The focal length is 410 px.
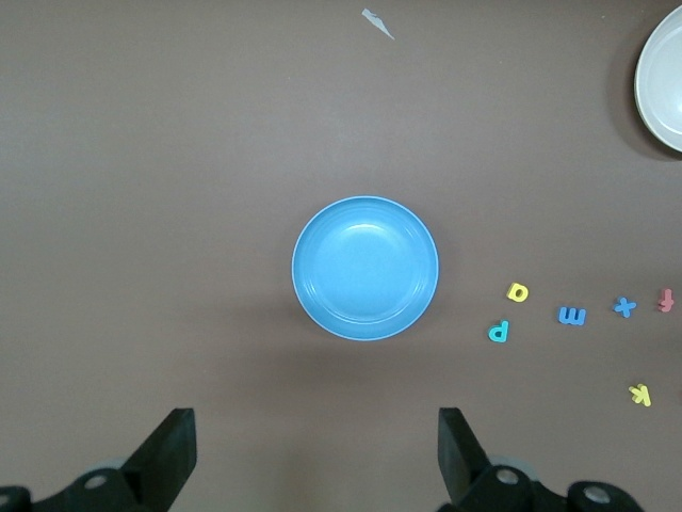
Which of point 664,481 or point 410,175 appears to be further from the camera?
point 664,481

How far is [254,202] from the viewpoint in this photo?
57.1cm

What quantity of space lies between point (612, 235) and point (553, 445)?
32.0 centimetres

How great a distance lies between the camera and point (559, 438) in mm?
611

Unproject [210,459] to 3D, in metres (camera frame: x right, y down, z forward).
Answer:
(-0.202, 0.300, 0.621)

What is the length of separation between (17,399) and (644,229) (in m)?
0.941

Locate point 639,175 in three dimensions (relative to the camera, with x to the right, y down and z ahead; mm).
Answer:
(406, -117, 561)

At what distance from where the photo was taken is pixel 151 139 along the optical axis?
56.2 centimetres

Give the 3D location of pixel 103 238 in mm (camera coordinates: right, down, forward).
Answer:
(-340, -32, 580)

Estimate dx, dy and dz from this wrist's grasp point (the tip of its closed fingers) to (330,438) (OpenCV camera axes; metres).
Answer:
(-0.010, 0.204, 0.450)

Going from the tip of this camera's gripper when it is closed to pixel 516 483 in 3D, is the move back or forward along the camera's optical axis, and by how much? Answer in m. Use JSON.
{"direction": "back", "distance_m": 0.063}

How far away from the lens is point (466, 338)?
0.593 m

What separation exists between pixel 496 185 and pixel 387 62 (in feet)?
0.723

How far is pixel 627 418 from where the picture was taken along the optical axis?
0.606 meters

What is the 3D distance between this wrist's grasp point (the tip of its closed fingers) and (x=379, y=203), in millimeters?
414

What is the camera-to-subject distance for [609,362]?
0.595 m

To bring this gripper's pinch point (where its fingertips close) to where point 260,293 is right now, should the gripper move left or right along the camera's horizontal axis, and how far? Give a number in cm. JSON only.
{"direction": "left", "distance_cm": 10.9}

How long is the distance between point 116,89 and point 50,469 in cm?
57.3

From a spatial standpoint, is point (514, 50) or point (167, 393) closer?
point (514, 50)

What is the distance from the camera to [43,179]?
57.0cm

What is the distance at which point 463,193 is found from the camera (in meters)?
0.567

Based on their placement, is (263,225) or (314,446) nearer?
(263,225)

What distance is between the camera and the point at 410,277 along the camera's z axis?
1.870 ft

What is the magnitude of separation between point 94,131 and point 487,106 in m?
0.536
